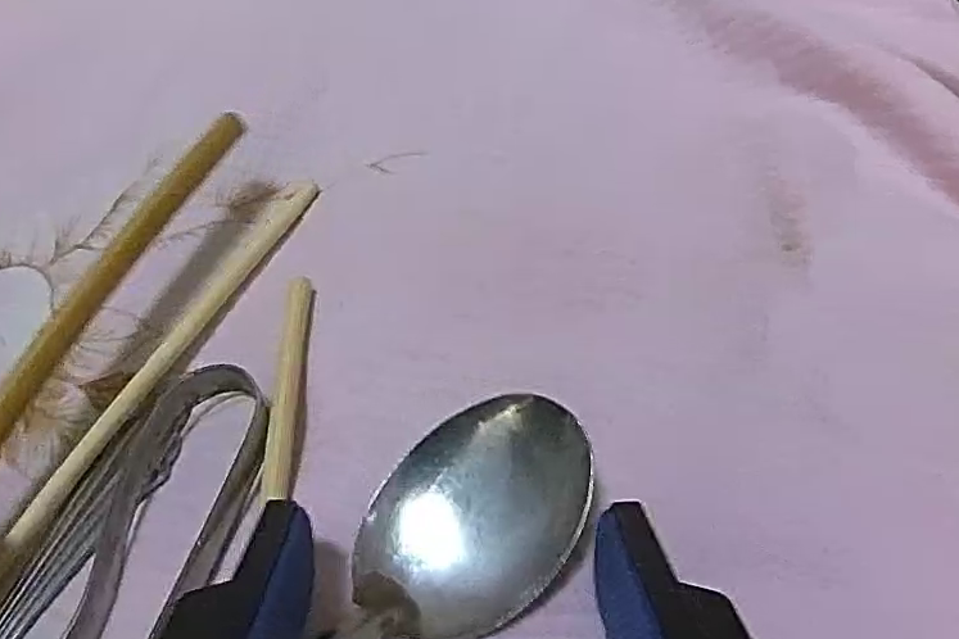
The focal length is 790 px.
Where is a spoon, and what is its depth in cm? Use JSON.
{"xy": [483, 511], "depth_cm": 11.9}
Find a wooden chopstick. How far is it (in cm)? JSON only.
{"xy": [290, 377], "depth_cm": 15.7}
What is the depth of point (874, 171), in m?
0.174
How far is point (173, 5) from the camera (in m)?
0.283
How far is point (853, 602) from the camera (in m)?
0.110
